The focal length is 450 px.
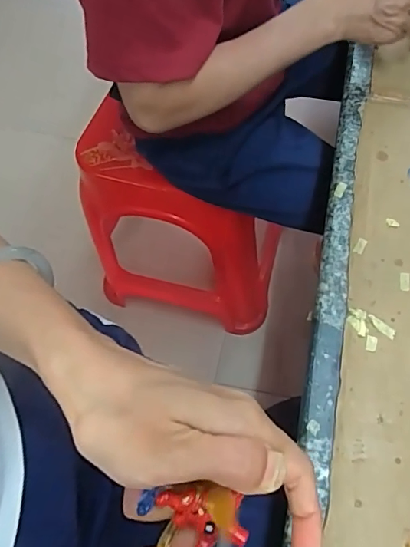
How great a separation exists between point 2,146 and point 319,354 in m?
1.371

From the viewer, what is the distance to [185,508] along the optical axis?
0.751 ft

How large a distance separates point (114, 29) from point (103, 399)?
0.321 meters

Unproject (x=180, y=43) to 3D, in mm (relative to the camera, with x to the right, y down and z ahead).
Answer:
(-24, -219, 406)

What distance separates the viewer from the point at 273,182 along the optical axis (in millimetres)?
592

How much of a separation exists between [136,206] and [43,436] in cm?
45.8

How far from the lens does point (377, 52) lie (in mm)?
473

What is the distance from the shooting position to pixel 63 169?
56.60 inches

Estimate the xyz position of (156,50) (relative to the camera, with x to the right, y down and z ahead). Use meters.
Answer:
(-0.045, -0.210, 0.406)

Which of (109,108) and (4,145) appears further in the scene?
(4,145)

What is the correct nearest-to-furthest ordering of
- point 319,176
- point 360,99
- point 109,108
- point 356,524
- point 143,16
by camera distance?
point 356,524 < point 143,16 < point 360,99 < point 319,176 < point 109,108

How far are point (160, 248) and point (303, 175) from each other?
0.588 m

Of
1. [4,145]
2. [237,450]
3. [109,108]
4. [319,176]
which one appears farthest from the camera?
[4,145]

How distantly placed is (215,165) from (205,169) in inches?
0.63

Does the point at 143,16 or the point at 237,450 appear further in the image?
the point at 143,16

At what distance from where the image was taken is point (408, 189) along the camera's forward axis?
1.296ft

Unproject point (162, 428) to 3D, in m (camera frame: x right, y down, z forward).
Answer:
(-0.016, 0.062, 0.209)

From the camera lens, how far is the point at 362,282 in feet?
1.197

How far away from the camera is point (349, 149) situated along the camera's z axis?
42.8 centimetres

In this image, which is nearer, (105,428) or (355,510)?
(105,428)

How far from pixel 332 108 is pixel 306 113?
5.4 centimetres

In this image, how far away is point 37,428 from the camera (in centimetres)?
40.3

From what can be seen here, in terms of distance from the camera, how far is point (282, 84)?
621mm
